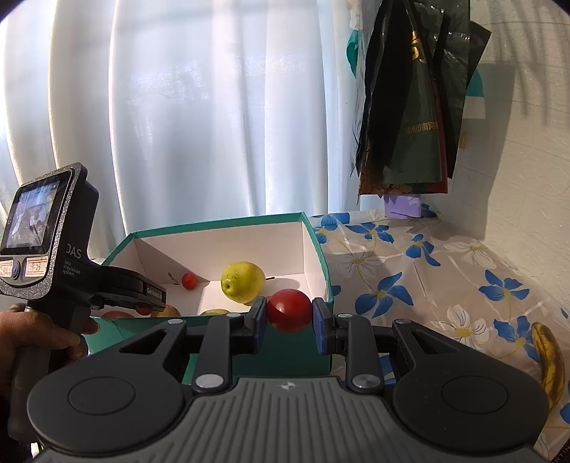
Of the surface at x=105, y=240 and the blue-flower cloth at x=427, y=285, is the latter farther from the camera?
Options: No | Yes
No
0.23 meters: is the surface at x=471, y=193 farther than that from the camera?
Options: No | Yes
Yes
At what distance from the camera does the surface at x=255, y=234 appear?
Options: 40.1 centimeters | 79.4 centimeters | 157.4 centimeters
40.1 centimeters
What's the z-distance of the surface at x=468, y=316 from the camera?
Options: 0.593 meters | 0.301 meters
0.301 meters
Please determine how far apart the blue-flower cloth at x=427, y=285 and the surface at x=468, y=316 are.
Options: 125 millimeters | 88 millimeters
88 millimeters
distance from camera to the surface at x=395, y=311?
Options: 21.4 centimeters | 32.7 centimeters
32.7 centimeters
